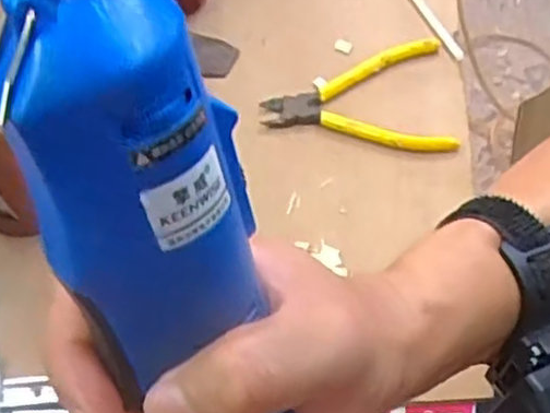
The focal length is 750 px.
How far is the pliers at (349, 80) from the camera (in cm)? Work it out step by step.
Opposite edges: (259, 108), (460, 147)
Real size across the view ≈ 15.5 cm
Size in the image = √((460 − 259)² + (147 − 108)²) = 205 px
Depth = focal length × real size / size in the image = 750 × 15.5 / 205 = 56.7 cm
